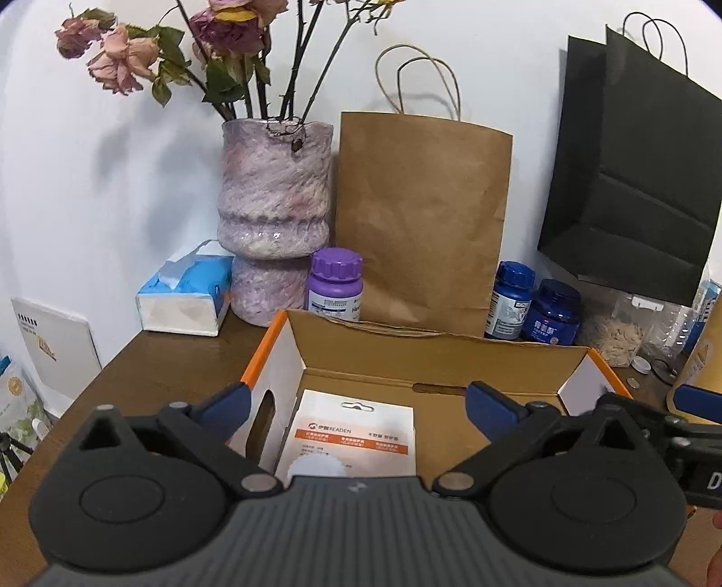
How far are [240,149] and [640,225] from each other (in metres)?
0.46

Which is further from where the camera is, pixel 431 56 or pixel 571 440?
pixel 431 56

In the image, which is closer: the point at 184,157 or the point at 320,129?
the point at 320,129

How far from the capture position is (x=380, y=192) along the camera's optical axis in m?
0.36

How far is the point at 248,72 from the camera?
0.25 metres

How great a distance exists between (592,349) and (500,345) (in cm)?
11.2

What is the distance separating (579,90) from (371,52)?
0.27 meters

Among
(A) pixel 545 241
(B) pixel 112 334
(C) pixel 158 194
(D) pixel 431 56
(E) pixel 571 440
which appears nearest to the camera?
(E) pixel 571 440

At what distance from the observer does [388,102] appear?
37.0cm

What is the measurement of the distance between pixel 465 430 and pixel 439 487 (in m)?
0.25

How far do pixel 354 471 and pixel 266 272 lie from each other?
0.24 metres

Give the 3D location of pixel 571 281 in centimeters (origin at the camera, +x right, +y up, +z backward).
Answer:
(31.7, 3.0, -43.0)

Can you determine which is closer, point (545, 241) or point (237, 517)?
point (237, 517)

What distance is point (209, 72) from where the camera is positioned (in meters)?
0.26

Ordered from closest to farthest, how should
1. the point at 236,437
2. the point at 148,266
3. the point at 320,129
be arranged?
1. the point at 236,437
2. the point at 320,129
3. the point at 148,266

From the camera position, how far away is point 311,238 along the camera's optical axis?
35.4 centimetres

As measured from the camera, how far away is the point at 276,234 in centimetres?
33.2

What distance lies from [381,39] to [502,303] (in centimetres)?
37.5

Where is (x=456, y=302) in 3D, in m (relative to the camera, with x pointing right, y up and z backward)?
(0.116, -0.001, -0.390)

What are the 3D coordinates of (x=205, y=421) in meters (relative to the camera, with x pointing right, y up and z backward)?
(-0.051, -0.040, -0.100)

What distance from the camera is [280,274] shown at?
37.0cm

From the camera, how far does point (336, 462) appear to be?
0.654 feet

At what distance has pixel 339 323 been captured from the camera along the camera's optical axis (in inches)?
11.88
